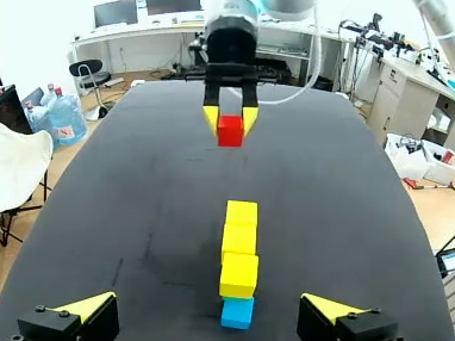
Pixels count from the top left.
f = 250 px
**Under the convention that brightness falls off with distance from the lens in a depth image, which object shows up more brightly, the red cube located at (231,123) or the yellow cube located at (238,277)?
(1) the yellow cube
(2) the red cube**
1

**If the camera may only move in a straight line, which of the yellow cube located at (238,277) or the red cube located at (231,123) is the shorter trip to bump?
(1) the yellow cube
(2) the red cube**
1

